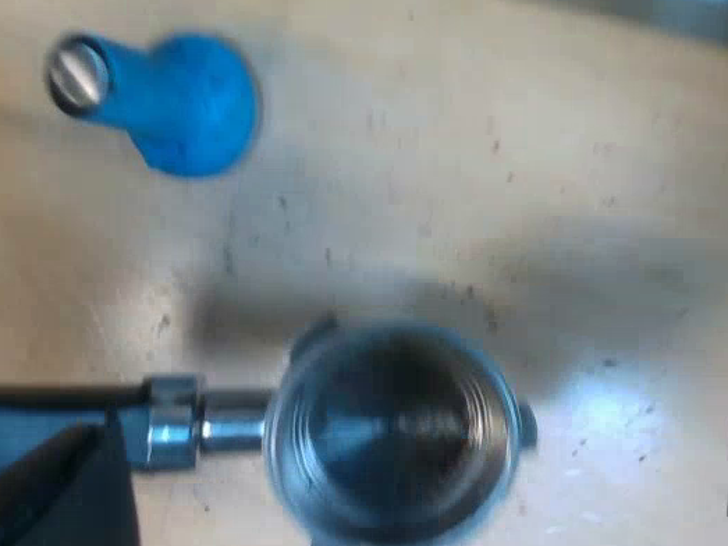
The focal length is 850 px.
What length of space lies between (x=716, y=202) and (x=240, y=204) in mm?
165

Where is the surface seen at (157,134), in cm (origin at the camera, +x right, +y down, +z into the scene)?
(-6.8, -4.6, 28.6)

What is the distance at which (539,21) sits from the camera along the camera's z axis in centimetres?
27.6

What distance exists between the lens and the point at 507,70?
28.1 centimetres

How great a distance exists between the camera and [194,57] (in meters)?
0.294

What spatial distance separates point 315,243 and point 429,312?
4.9cm

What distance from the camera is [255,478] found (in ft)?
1.058

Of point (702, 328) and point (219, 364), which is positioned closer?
point (702, 328)

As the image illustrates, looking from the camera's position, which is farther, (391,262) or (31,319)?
(31,319)

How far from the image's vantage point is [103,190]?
0.337 m

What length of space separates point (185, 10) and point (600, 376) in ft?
0.648

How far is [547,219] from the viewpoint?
28.0 cm

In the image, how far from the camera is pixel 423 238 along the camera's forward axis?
0.295m

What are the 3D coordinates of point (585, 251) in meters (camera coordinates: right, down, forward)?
(0.073, -0.007, 0.277)

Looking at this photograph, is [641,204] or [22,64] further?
[22,64]

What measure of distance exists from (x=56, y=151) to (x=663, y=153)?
8.96 inches

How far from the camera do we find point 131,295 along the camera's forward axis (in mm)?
336

